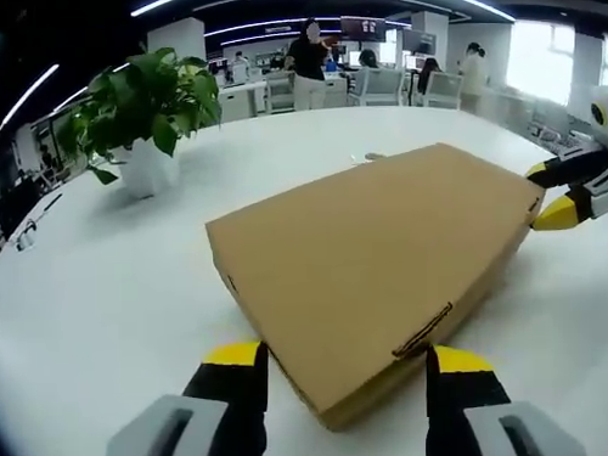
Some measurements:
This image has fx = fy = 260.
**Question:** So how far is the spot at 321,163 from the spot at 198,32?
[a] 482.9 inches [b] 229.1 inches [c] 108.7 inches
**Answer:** b

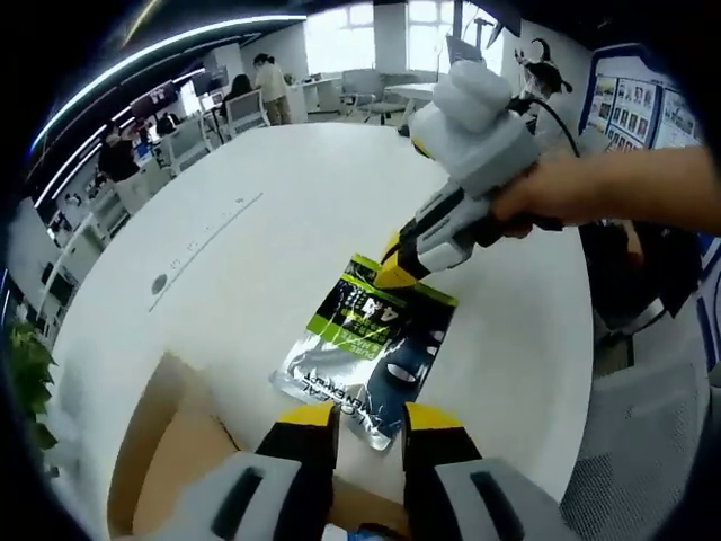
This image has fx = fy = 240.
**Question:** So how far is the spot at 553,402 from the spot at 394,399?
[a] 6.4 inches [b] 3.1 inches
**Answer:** a

